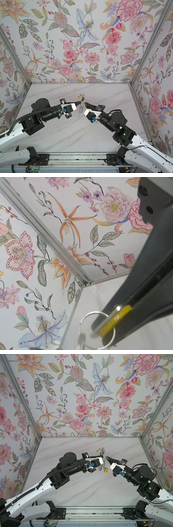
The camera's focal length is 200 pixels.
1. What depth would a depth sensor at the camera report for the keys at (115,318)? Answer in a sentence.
Measured from the camera, the keys at (115,318) are 10.7 cm away.
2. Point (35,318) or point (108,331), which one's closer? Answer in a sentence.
Of the two, point (108,331) and point (35,318), the one nearest the camera is point (108,331).
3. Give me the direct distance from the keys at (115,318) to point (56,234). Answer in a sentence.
Point (56,234) lies at a distance from the keys at (115,318) of about 80.5 cm.
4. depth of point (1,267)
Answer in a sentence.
The range from the camera to point (1,267) is 71.9 cm.
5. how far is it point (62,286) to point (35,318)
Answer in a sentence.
Measured in 3D, the distance from point (62,286) to point (35,318) is 19.2 cm.
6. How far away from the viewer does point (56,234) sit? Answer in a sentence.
The distance between the camera and point (56,234) comes out to 88.4 cm.
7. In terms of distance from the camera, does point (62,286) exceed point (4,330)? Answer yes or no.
Yes
